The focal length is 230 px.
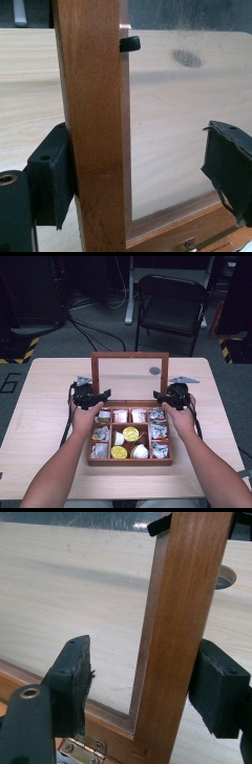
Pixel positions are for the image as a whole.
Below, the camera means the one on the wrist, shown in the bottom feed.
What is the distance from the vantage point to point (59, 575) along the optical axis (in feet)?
1.039

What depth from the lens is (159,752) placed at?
0.089m

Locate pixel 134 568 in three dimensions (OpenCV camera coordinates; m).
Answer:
(0.010, -0.093, 0.306)

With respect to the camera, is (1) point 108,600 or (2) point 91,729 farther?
(1) point 108,600

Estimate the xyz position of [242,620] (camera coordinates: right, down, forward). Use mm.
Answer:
(114, -17, 228)

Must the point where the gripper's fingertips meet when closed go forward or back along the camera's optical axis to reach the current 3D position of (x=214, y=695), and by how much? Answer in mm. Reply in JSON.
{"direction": "back", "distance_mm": 40}

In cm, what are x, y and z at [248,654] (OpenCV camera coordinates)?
(10.7, 1.4, 20.4)

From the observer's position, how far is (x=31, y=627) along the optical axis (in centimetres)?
25.7

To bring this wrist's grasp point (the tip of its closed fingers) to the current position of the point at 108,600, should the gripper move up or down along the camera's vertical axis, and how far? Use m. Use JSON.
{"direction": "up", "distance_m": 0.051}

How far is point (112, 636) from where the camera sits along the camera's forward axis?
0.235m

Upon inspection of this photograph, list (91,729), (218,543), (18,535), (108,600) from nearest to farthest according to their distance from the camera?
1. (218,543)
2. (91,729)
3. (108,600)
4. (18,535)

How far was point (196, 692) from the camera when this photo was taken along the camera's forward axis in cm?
8.3

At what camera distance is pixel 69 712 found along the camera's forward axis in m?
0.073

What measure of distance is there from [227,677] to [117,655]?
0.513 feet

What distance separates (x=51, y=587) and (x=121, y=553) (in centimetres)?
11.1

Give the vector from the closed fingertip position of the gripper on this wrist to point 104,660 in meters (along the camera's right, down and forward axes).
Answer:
(-0.025, 0.015, 0.104)

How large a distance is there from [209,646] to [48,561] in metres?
0.321

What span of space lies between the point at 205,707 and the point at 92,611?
0.202 metres

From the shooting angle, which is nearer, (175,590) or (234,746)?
(175,590)

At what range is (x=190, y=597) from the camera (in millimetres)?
71

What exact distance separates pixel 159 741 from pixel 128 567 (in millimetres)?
259

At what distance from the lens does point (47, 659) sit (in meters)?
0.225

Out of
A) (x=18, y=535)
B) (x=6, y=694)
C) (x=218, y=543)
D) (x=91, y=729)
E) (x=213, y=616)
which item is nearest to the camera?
(x=218, y=543)

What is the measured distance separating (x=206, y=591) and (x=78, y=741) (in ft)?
0.321

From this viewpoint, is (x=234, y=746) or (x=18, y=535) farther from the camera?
(x=18, y=535)

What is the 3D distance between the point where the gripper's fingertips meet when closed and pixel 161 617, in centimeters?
4.0

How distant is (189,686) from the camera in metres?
0.088
